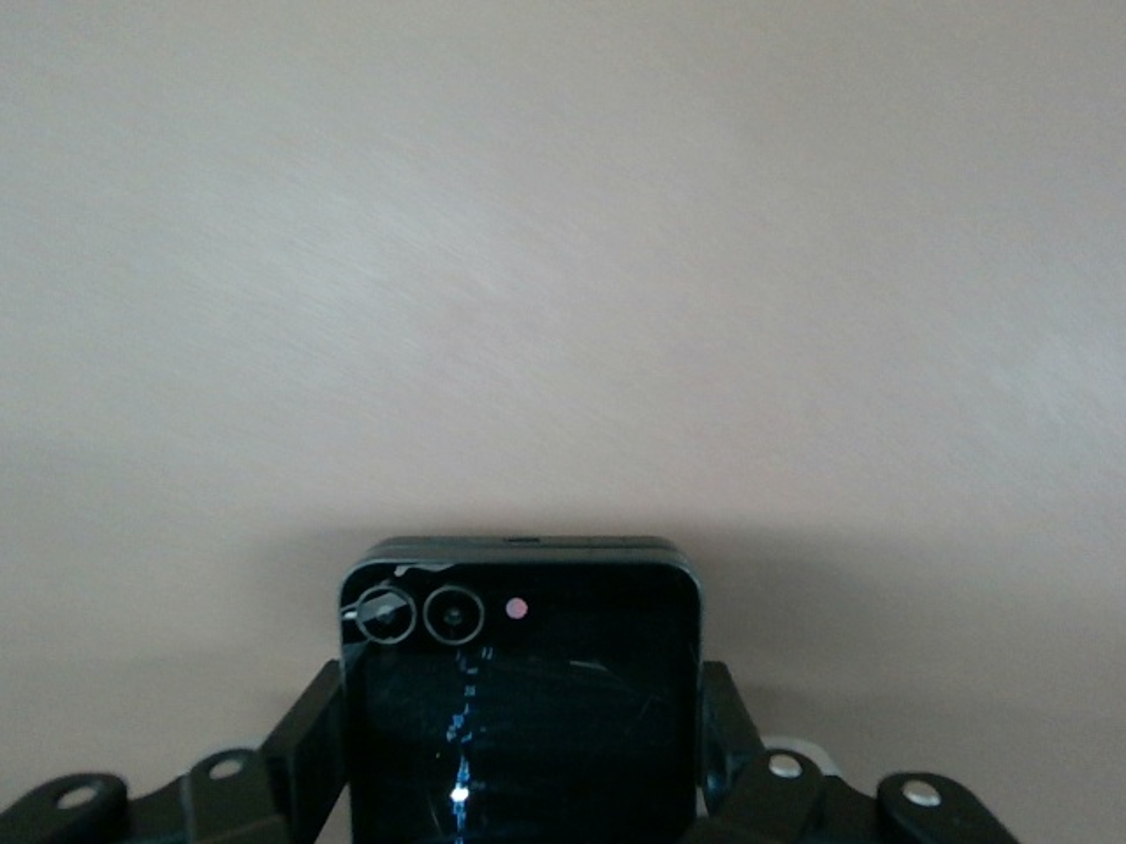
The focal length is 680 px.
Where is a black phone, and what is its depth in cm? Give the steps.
Pixel: (521, 669)
Edges: (345, 690), (699, 690)
Apparent size = 699 − 345 = 354 px
True size ≈ 7.0 cm
Distance from the camera = focal length × true size ÷ apparent size = 680 × 7.0 ÷ 354 = 13.4 cm
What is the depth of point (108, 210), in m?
0.173
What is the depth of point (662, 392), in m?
0.177
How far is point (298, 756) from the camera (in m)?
0.120
